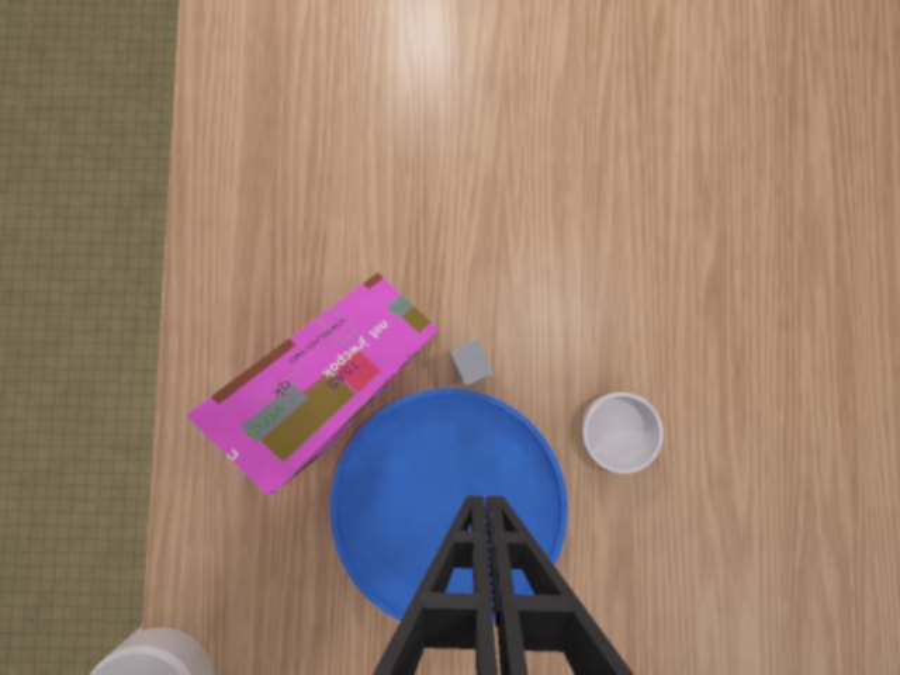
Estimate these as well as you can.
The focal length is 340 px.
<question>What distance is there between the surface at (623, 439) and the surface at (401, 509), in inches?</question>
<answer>7.4 inches</answer>
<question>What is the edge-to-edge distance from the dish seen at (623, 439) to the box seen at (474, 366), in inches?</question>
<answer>3.3 inches</answer>
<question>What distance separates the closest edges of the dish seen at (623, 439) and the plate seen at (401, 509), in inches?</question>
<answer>0.9 inches</answer>
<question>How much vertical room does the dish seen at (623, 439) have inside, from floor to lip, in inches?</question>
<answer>0.5 inches</answer>
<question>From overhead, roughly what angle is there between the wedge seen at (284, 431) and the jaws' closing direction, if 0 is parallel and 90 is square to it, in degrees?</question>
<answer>48 deg</answer>
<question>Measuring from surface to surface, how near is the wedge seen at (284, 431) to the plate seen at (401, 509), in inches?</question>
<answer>0.4 inches</answer>
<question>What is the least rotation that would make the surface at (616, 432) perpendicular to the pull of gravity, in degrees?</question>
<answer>0 deg</answer>
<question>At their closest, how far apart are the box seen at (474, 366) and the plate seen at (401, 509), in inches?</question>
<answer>0.2 inches</answer>
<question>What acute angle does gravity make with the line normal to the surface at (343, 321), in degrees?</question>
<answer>28 deg</answer>
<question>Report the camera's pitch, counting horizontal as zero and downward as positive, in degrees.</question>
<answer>87 deg</answer>
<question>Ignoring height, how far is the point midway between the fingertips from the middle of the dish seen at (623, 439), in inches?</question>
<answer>4.8 inches</answer>
